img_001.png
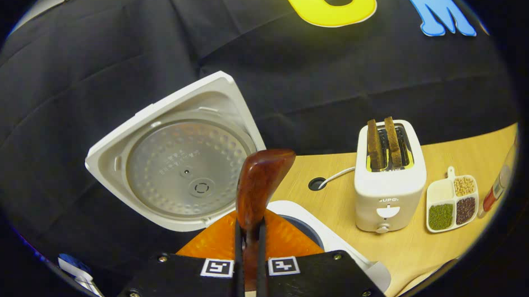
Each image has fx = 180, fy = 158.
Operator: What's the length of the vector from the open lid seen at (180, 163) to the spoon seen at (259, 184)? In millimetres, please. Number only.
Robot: 165
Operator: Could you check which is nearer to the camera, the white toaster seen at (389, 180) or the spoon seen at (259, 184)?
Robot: spoon
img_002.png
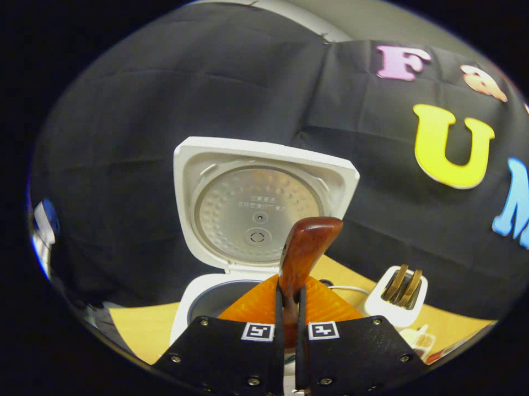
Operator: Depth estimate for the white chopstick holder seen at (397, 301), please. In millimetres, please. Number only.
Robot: 206
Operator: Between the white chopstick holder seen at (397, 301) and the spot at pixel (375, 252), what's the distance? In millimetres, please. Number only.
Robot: 406
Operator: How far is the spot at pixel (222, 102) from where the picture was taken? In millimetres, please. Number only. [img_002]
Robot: 685
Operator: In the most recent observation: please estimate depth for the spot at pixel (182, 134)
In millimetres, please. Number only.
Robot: 698
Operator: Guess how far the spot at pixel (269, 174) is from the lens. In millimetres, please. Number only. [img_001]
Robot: 94
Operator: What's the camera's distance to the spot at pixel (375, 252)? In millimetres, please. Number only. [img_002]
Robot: 567
